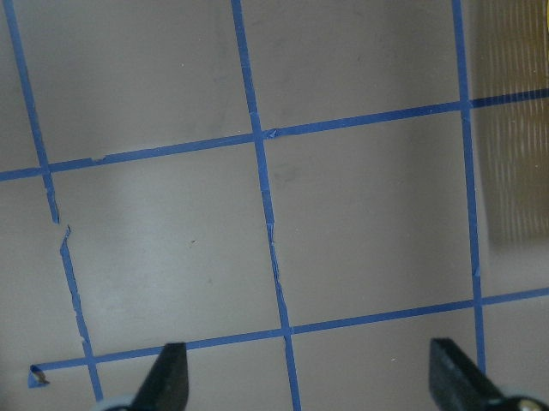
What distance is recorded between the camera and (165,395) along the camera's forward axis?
0.380ft

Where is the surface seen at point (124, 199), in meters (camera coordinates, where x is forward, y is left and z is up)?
(0.461, 0.180, 0.005)

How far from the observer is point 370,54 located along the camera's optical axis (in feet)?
1.448

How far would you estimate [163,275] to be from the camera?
477 millimetres

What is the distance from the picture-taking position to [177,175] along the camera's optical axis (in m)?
0.458

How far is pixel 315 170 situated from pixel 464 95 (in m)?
0.190

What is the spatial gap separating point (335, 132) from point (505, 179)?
21.0 cm

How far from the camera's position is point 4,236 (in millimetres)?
466

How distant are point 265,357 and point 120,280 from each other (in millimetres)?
202

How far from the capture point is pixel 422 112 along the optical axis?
0.453 metres

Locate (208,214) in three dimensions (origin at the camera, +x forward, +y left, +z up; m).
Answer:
(0.466, 0.083, -0.014)

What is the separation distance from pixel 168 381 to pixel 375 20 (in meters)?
0.429

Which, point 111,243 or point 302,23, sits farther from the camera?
point 111,243

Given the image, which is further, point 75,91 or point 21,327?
point 21,327

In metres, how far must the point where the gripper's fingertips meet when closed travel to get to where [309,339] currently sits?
0.353

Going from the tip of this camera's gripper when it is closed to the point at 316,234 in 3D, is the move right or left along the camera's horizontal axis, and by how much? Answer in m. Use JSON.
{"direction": "right", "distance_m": 0.034}

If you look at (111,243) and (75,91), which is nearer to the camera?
(75,91)

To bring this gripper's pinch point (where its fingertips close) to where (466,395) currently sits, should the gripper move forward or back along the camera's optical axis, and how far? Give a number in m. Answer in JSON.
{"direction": "back", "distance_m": 0.043}

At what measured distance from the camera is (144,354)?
0.493 m

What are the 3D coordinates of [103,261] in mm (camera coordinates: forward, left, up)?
(473, 210, -70)

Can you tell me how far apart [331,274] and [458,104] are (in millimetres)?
246

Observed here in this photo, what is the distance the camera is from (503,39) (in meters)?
0.442

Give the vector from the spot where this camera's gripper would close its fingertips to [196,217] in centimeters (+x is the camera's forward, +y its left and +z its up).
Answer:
(30.7, 10.9, 4.2)

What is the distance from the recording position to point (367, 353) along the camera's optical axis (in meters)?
0.499

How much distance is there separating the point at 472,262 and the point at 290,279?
22.2cm
